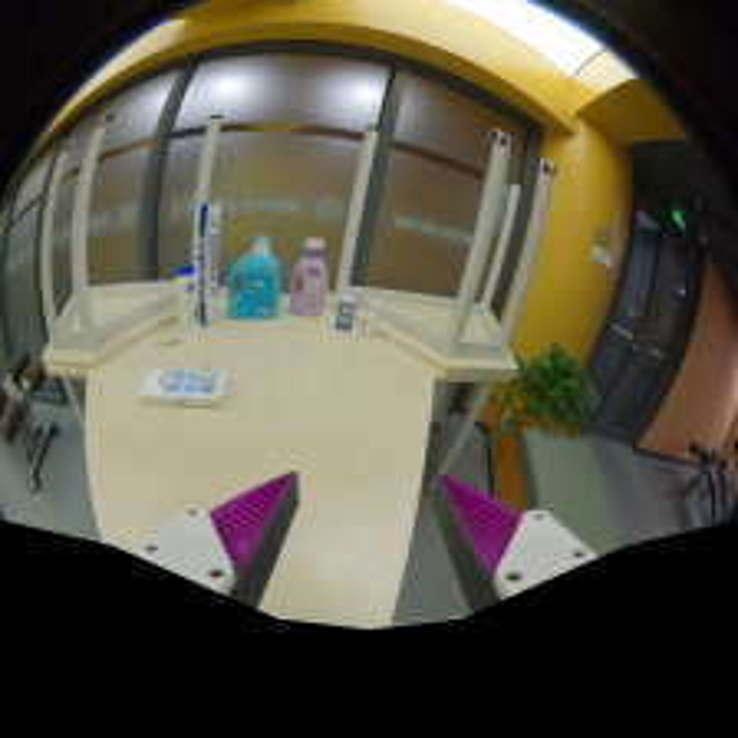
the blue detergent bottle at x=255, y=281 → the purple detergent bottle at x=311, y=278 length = 7.5 in.
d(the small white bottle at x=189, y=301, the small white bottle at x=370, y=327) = 22.7 in.
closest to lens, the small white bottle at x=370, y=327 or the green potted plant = The small white bottle.
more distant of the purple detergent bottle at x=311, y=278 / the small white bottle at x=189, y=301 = The purple detergent bottle.
